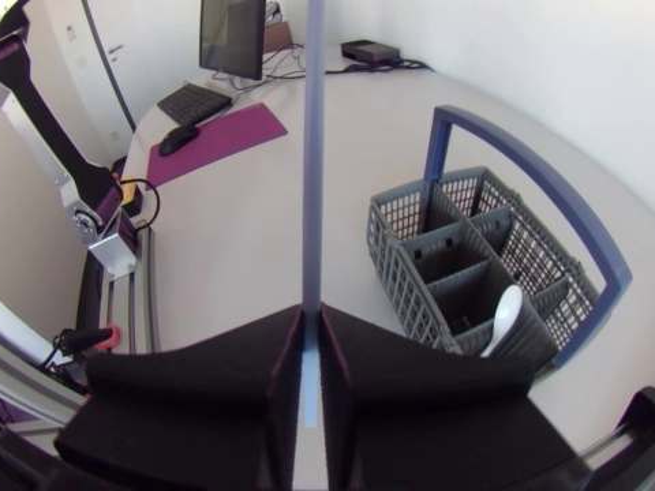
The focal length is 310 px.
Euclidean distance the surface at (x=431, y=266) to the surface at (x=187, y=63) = 270.2 cm.
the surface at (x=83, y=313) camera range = 140.3 cm.
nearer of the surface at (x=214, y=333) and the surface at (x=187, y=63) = The surface at (x=214, y=333).
